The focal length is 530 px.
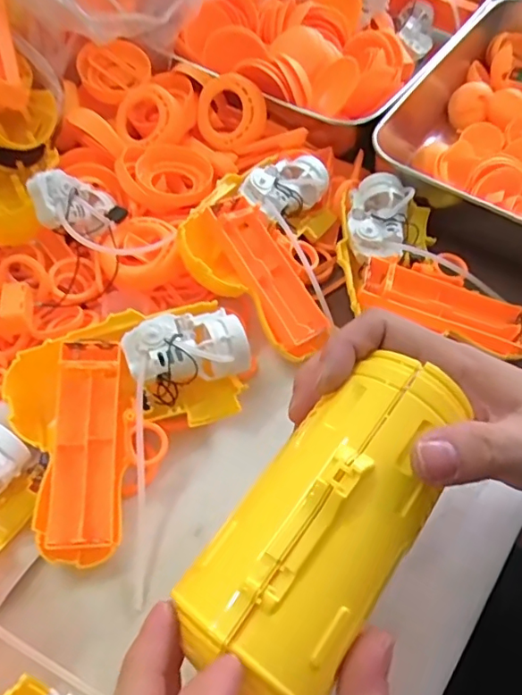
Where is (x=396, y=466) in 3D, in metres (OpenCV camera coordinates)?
(0.046, 0.041, 0.180)

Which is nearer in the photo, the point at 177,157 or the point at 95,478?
the point at 95,478

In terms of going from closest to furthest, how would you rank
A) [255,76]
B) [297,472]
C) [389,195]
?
[297,472], [389,195], [255,76]

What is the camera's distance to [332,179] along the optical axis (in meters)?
0.418

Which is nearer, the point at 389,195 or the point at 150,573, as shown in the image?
the point at 150,573

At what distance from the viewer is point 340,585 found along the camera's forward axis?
16.6cm

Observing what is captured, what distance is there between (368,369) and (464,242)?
0.253 metres

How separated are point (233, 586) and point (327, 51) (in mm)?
438

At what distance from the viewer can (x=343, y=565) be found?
167 mm

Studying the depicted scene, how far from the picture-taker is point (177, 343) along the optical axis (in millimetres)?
300

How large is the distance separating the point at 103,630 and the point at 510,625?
0.730ft

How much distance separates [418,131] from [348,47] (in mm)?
103

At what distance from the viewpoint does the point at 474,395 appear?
0.205 m

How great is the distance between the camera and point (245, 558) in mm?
166

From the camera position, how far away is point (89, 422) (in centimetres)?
29.0

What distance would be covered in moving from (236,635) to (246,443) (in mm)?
162

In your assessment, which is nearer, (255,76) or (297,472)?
(297,472)

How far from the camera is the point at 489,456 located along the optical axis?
174 mm

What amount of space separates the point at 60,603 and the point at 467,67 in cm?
54.3

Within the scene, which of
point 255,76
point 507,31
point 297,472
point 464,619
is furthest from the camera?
point 507,31

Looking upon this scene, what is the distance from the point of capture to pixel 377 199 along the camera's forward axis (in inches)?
14.69

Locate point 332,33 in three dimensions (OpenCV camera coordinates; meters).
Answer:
(0.065, -0.286, 0.478)

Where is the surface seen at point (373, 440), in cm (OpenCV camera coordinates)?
(3.9, 3.3, 18.4)
